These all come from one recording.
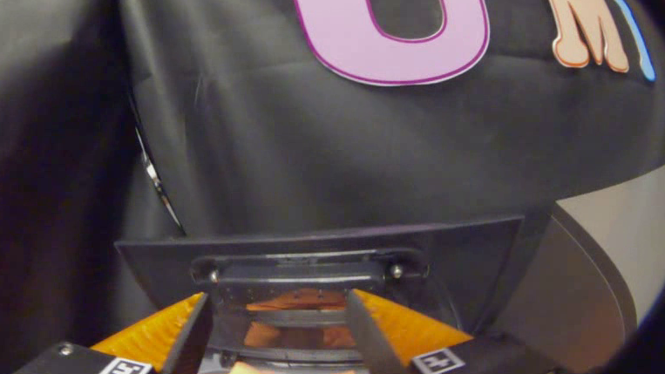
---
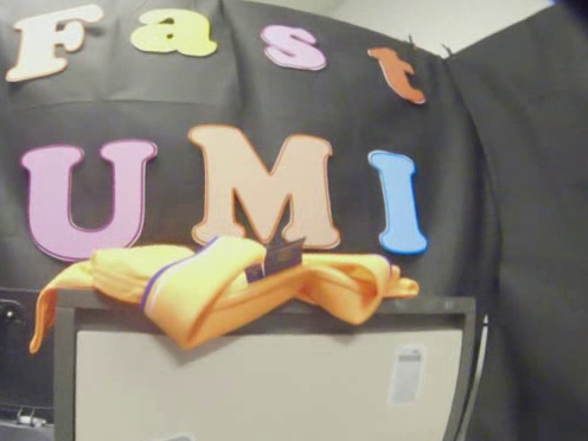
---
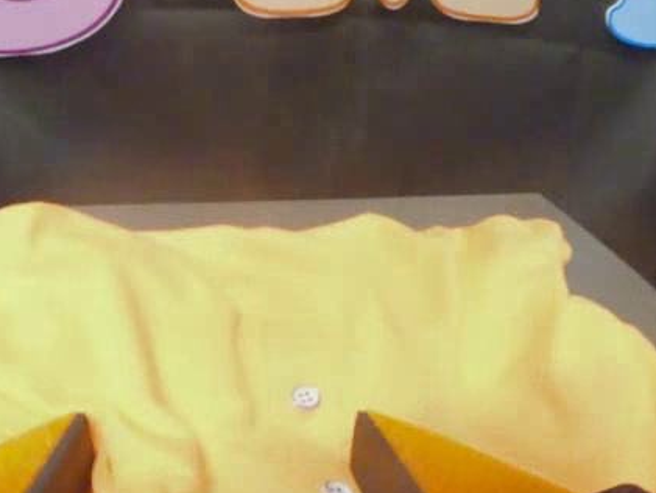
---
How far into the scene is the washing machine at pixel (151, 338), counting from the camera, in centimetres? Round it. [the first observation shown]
8 cm
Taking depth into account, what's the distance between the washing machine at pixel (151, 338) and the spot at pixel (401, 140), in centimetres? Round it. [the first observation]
40 cm
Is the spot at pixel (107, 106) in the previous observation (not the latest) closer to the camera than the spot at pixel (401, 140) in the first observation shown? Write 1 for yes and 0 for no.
0
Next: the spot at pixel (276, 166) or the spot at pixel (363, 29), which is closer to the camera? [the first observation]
the spot at pixel (363, 29)
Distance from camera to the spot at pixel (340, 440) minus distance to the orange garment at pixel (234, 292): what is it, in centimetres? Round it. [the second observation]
4 cm
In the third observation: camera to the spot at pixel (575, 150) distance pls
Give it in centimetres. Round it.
63 cm
